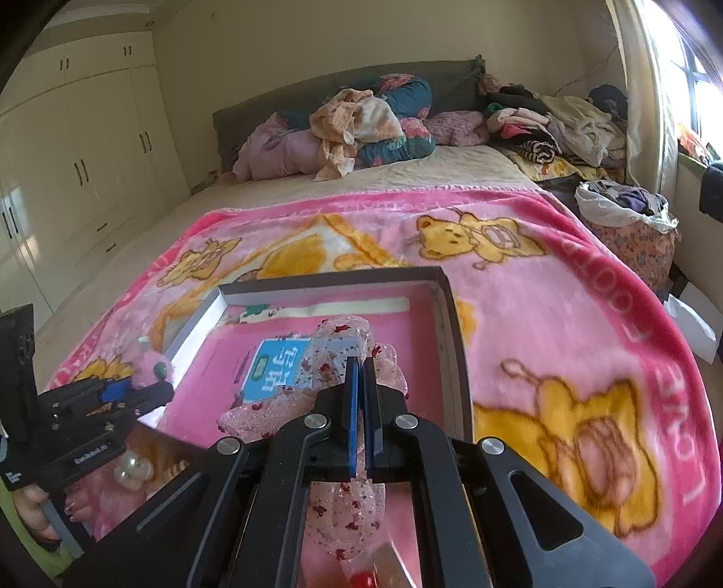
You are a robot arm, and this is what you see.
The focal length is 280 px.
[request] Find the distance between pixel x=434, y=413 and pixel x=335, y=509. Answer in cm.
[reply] About 12.6 centimetres, straight-line.
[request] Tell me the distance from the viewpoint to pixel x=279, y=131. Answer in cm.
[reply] Somewhere near 157.8 centimetres.
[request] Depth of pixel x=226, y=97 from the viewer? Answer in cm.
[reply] The depth is 179.7 centimetres.
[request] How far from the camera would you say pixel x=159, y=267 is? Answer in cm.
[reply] 58.2 centimetres, roughly.
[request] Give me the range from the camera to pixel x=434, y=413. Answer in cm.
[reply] Looks like 20.2 centimetres.
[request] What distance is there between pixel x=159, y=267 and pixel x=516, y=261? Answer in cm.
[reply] Approximately 78.0 centimetres.
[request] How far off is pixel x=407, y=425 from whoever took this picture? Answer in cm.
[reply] About 7.4 centimetres from the camera.
